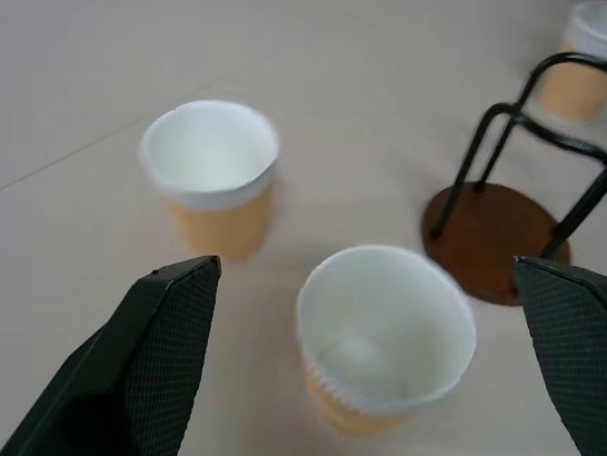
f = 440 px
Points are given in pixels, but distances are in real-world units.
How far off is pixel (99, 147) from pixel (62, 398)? 33 cm
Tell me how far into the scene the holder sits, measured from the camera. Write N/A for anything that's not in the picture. 30 cm
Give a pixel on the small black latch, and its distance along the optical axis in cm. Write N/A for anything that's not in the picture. N/A
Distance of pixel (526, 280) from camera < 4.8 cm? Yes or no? no
